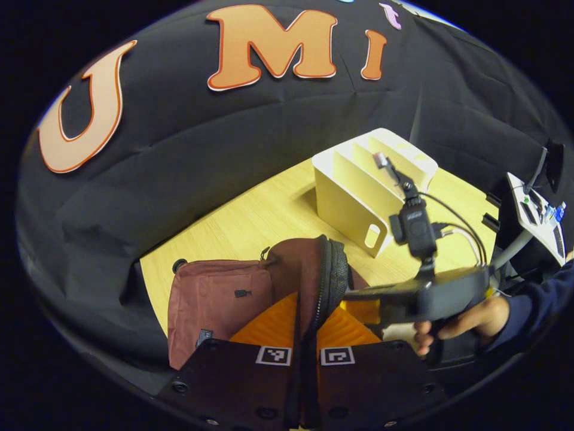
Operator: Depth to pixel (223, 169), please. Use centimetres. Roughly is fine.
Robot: 49
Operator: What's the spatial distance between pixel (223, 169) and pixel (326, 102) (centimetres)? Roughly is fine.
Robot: 39
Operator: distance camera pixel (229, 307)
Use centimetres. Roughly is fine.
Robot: 32
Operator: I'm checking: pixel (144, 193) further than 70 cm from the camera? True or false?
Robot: false
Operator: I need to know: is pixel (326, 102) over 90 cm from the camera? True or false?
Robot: false
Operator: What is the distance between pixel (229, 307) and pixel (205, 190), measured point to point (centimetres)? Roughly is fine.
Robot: 36
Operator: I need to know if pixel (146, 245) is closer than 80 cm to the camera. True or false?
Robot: true
